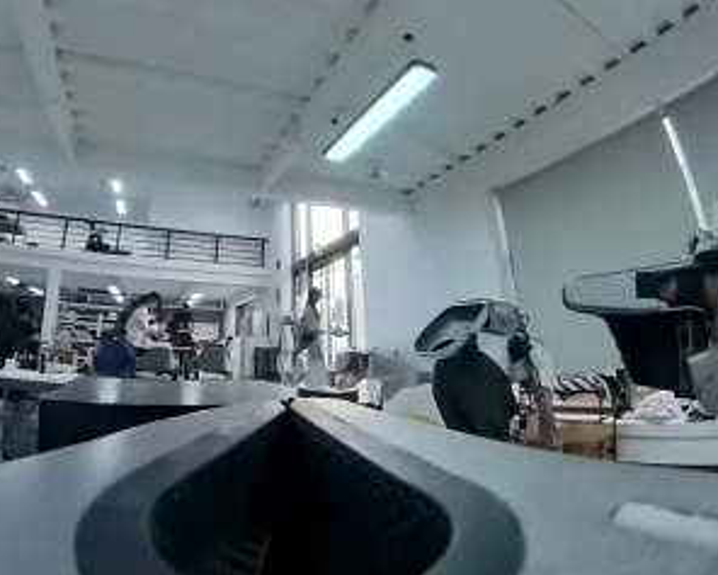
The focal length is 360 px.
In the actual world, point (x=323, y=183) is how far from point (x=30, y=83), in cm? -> 297.1 cm.
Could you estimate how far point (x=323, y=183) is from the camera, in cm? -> 392.6 cm.
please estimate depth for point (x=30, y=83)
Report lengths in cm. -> 174.5 cm.
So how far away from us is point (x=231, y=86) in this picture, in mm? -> 2225 mm.
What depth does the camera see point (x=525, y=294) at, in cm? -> 361.9 cm.
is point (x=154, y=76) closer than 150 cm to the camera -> No.
